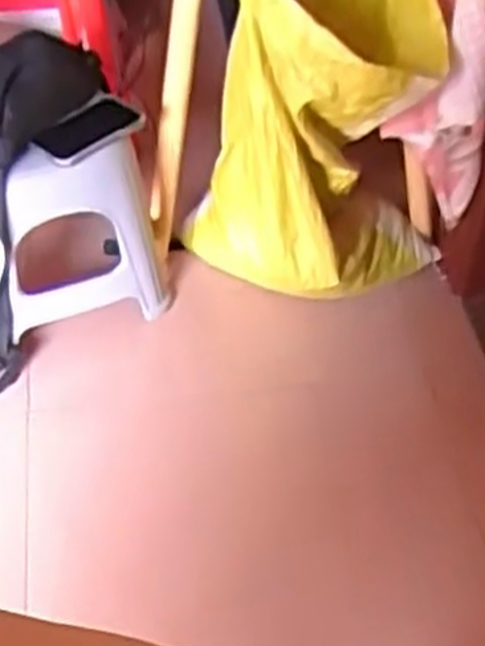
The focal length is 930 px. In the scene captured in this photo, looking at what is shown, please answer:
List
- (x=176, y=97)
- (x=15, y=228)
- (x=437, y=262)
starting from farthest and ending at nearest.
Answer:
(x=437, y=262), (x=176, y=97), (x=15, y=228)

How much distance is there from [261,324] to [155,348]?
175 mm

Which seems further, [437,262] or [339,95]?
[437,262]

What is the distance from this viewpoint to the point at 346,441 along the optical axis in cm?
146.7

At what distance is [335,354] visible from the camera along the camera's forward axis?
4.866 feet

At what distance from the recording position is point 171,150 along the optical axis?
1450 millimetres

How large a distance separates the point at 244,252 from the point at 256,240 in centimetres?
4.0

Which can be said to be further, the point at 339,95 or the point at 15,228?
the point at 15,228

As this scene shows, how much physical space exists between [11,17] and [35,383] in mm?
818

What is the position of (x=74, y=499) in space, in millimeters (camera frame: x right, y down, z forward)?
(-278, 296, 1555)

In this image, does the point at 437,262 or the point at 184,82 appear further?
the point at 437,262

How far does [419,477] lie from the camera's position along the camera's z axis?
1.438 metres

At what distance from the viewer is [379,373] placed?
4.816ft

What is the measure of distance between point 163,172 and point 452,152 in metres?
0.450

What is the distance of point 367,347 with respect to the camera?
1.480 m

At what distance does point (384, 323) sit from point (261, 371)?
0.214 m

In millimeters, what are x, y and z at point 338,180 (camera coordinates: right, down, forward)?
(138, -202, 1332)

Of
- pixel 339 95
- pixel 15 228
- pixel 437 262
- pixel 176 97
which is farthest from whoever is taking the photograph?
pixel 437 262

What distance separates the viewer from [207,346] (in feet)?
4.951

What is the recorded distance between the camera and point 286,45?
1.112m

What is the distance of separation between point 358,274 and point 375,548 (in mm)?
435

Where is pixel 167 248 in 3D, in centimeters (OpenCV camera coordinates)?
(-12.1, -12.1, 154.5)

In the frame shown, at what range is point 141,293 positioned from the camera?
4.798ft
